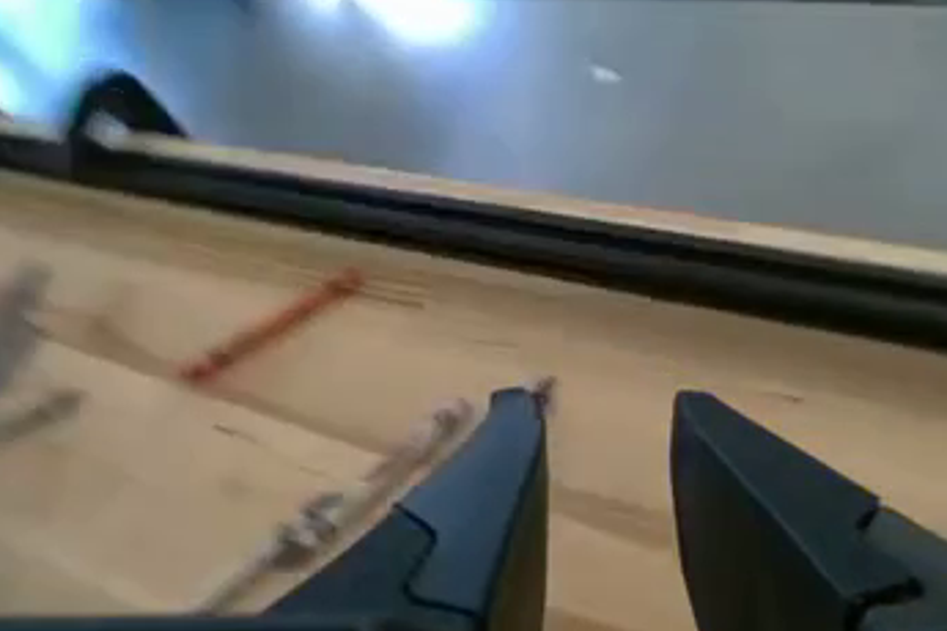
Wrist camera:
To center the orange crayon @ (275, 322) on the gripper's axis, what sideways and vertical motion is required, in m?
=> left: 0.131 m; down: 0.108 m
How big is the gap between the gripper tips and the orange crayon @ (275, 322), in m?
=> 0.328 m
